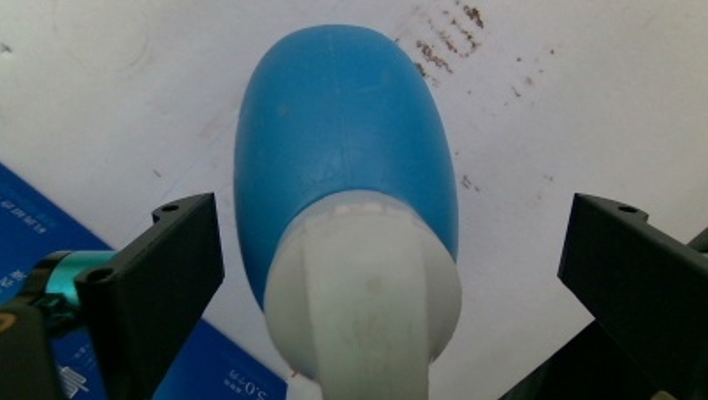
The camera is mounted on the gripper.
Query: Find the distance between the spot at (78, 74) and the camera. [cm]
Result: ~21.8 centimetres
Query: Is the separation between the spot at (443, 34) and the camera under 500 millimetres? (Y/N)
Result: Y
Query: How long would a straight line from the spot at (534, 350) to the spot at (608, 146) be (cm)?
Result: ~16.5 centimetres
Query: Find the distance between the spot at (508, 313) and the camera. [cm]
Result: ~28.9 centimetres
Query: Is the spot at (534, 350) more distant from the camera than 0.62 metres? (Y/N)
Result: N
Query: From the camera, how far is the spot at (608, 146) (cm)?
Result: ~25.8 centimetres
